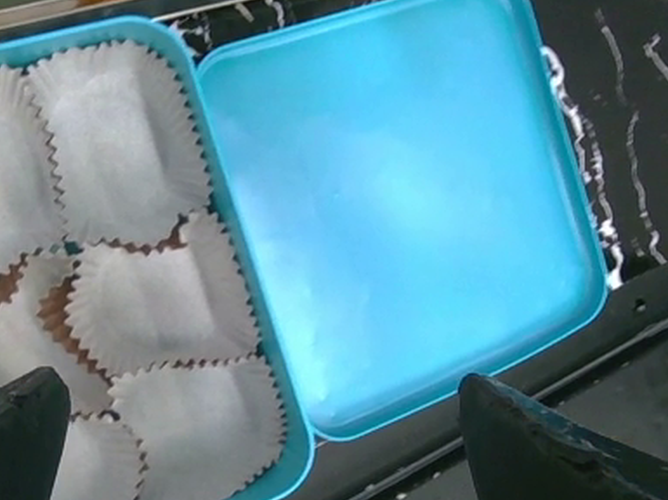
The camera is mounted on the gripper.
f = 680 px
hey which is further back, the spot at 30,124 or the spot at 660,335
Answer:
The spot at 660,335.
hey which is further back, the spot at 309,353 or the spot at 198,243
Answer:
The spot at 309,353.
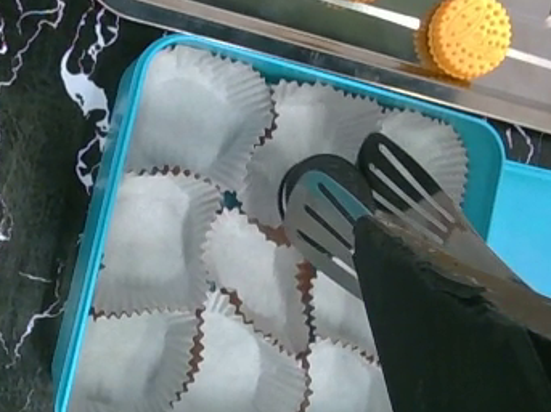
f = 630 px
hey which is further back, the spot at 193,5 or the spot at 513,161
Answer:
The spot at 513,161.
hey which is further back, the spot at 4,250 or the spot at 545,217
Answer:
The spot at 545,217.
